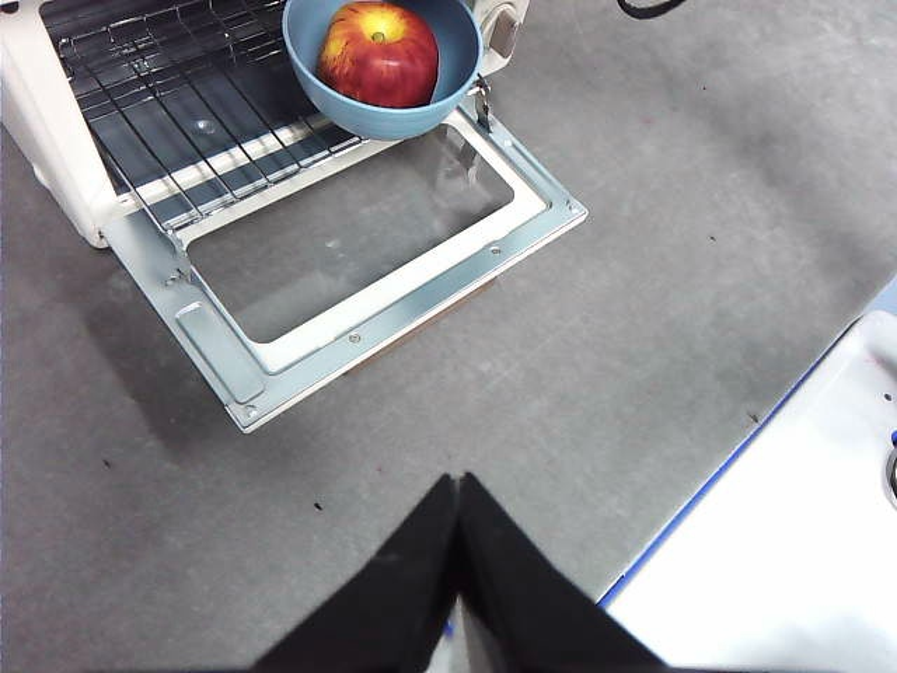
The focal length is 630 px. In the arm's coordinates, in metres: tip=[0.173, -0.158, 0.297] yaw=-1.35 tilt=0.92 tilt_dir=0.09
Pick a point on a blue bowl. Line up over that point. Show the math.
Blue bowl: pixel (394, 122)
Going straight down, the gripper lands at: (385, 649)
Error right in the picture ≈ -0.016 m
Error up in the picture ≈ 0.289 m
Picture right, in the arm's axes = (cos(yaw), sin(yaw)) = (cos(-1.35), sin(-1.35)) = (0.219, -0.976)
Picture up, in the arm's axes = (-sin(yaw), cos(yaw)) = (0.976, 0.219)
Move = error right × picture right + error up × picture up = -0.016 × (0.219, -0.976) + 0.289 × (0.976, 0.219) = (0.279, 0.079) m
New position = tip + move = (0.173, -0.158) + (0.279, 0.079) = (0.452, -0.079) m
Distance to move = √(0.279² + 0.079²) = 0.290 m
Lined up already (within 0.02 m)? 0.290 ≥ 0.02, so no
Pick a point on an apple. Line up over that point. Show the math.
Apple: pixel (379, 59)
Going straight down, the gripper lands at: (385, 649)
Error right in the picture ≈ -0.029 m
Error up in the picture ≈ 0.324 m
Picture right, in the arm's axes = (cos(yaw), sin(yaw)) = (cos(-1.35), sin(-1.35)) = (0.219, -0.976)
Picture up, in the arm's axes = (-sin(yaw), cos(yaw)) = (0.976, 0.219)
Move = error right × picture right + error up × picture up = -0.029 × (0.219, -0.976) + 0.324 × (0.976, 0.219) = (0.310, 0.099) m
New position = tip + move = (0.173, -0.158) + (0.310, 0.099) = (0.483, -0.059) m
Distance to move = √(0.310² + 0.099²) = 0.325 m
Lined up already (within 0.02 m)? 0.325 ≥ 0.02, so no
